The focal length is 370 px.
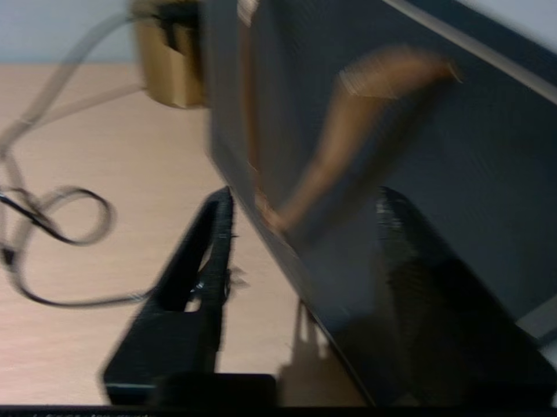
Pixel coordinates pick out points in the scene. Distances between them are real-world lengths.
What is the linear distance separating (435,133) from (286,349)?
207mm

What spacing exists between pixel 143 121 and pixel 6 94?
0.176m

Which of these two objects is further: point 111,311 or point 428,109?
point 111,311

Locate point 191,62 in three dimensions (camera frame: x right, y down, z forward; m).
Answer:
(-0.100, -0.169, 0.430)

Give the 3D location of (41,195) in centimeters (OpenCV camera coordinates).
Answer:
(-22.7, -1.3, 35.4)

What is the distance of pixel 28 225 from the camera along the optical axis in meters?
0.332

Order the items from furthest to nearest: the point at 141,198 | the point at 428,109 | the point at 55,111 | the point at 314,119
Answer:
the point at 55,111 > the point at 141,198 > the point at 314,119 > the point at 428,109

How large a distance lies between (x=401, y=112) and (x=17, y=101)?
0.467 metres

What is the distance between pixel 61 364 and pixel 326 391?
0.191 meters

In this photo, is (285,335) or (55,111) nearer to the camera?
(285,335)

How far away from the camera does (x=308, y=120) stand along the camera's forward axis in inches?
8.35

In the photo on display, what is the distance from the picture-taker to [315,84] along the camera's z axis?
19.5cm

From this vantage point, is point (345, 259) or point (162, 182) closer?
point (345, 259)

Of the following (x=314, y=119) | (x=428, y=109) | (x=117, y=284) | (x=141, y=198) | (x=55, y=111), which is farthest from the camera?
(x=55, y=111)

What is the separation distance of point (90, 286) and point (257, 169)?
0.166 meters

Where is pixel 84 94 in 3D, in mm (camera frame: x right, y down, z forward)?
(-238, -141, 453)

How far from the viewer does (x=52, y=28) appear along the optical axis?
527mm

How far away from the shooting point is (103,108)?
1.441 ft

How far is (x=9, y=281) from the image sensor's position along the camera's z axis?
297 millimetres

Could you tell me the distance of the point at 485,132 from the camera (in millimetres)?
122

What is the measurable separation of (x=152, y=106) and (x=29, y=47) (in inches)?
8.82

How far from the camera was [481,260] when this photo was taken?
12.6cm

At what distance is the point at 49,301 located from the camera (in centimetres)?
28.9
